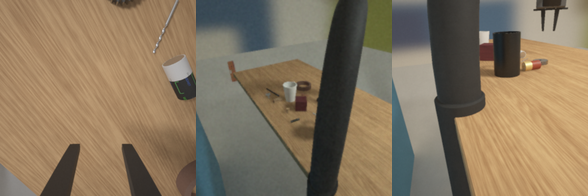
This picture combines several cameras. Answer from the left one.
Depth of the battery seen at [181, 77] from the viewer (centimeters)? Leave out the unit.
14.1

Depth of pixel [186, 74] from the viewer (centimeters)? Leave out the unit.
13.9

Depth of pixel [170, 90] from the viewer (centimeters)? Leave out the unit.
17.2

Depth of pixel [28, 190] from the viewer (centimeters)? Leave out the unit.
149.4

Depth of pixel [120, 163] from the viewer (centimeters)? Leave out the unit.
21.3

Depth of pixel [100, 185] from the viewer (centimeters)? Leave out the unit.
23.0

